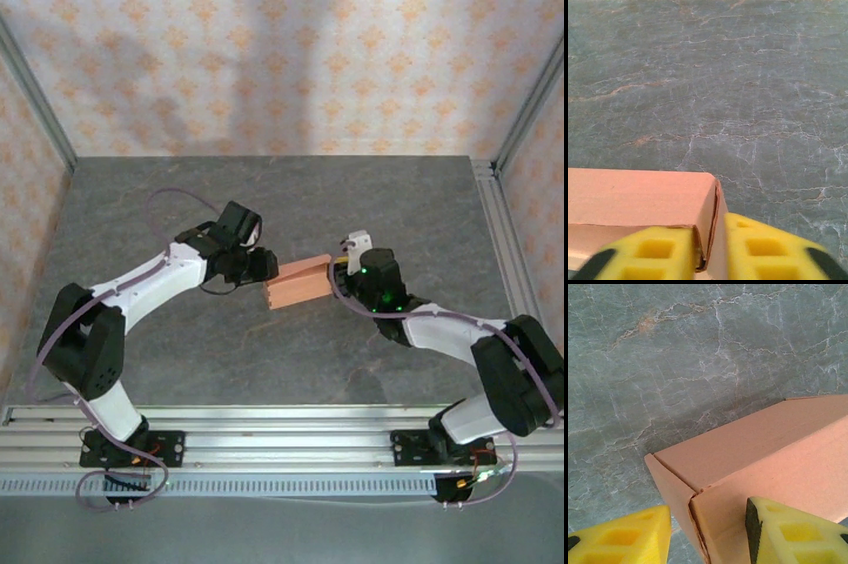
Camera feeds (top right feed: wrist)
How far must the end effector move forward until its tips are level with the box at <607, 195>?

1.8 cm

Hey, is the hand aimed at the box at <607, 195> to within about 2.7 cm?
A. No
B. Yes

A

